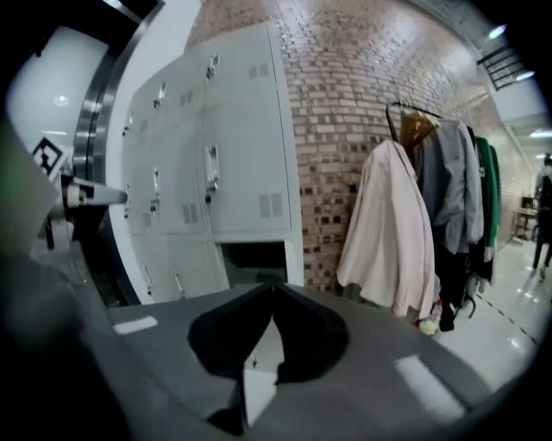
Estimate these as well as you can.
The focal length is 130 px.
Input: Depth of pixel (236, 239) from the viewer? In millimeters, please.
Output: Maybe 406 mm.
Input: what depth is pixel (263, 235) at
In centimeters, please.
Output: It's about 39.3 cm away.
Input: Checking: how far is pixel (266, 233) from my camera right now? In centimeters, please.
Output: Somewhere near 39.1 cm.
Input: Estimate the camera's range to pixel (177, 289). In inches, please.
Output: The depth is 19.9 in.
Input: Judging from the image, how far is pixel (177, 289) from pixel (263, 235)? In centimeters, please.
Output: It's about 55.8 cm.
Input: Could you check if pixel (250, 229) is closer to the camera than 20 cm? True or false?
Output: False
